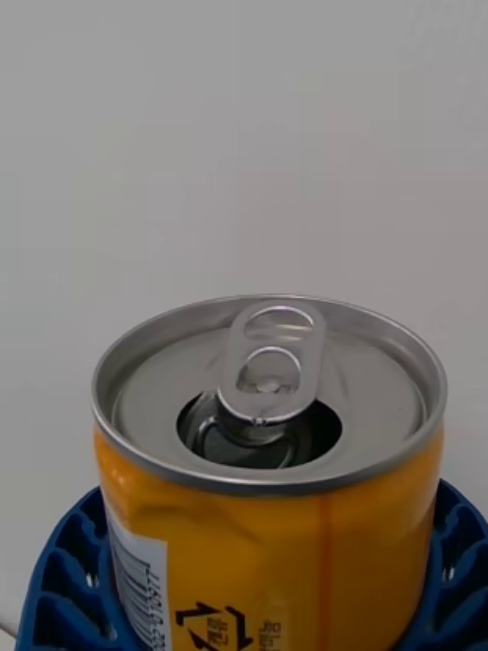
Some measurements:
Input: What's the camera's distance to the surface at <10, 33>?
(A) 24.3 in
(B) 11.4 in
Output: B
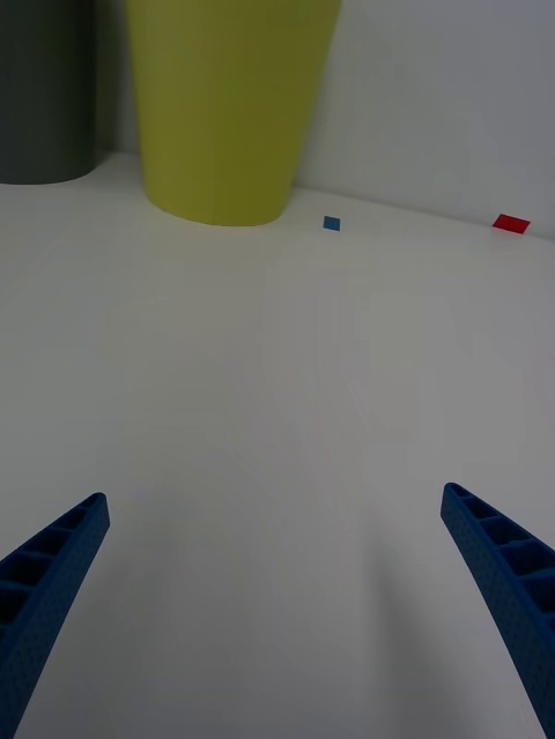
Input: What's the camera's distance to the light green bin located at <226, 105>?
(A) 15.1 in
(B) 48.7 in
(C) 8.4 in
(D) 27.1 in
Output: A
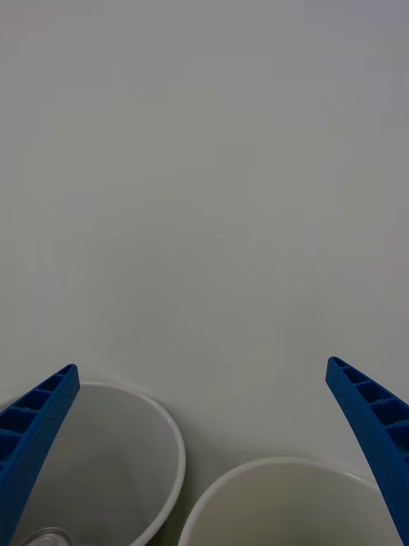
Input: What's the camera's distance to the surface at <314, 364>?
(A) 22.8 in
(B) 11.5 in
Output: B
